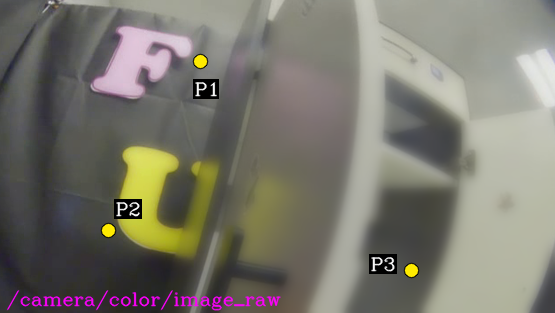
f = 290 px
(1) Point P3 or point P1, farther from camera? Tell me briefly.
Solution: Point P1 is more distant.
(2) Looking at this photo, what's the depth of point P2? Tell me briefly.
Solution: The depth is 0.573 m.
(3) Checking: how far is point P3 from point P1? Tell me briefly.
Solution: Approximately 0.913 m.
